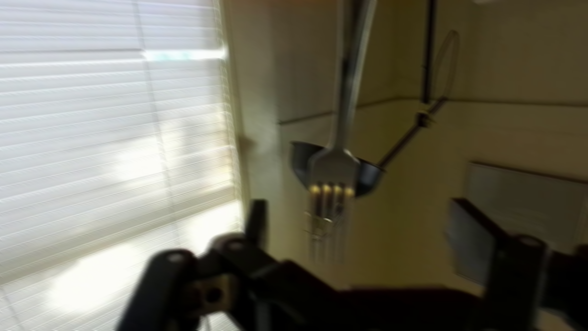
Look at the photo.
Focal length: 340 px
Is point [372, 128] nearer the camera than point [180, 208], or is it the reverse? Point [180, 208].
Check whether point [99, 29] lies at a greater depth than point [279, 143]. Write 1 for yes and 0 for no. 0
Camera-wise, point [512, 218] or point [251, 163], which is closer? Point [251, 163].
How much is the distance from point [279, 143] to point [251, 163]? 3.9 inches.
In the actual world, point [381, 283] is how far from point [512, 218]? 25.3 inches.
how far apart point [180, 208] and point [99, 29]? 15.3 inches.
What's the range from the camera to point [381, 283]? 59.7 inches.
